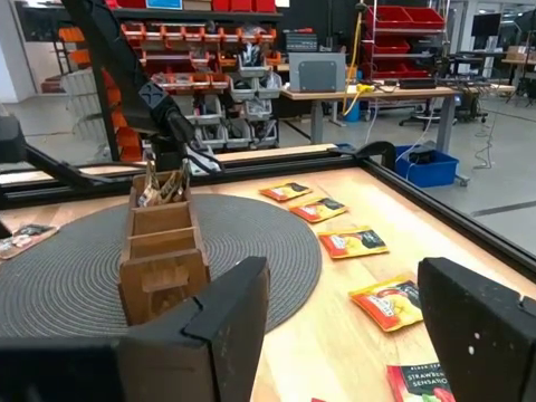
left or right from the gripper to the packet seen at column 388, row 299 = right
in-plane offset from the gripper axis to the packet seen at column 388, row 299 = right: 0.068 metres; down: 0.163 metres
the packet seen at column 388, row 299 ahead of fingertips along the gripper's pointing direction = 0.208 metres
